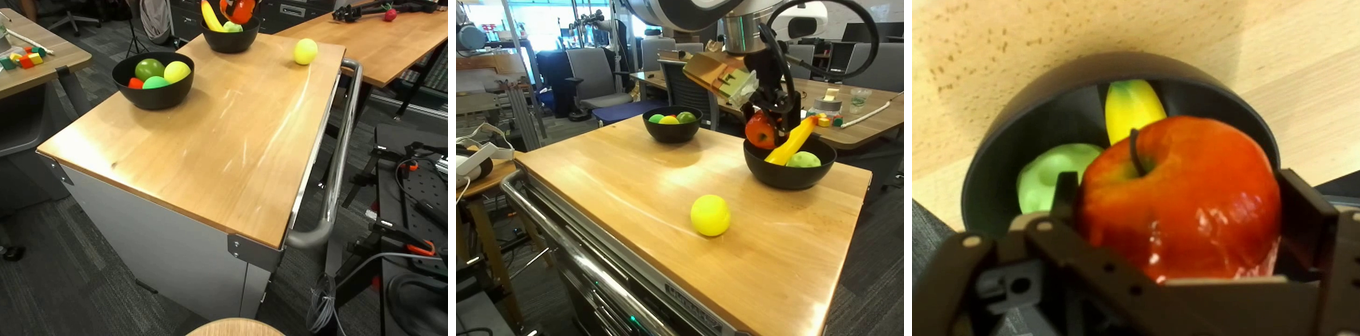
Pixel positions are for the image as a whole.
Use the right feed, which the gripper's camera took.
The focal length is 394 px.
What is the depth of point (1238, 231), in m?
0.125
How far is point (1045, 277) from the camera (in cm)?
11.1
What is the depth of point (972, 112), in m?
0.231
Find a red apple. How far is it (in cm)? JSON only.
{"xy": [1198, 198], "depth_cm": 12.5}
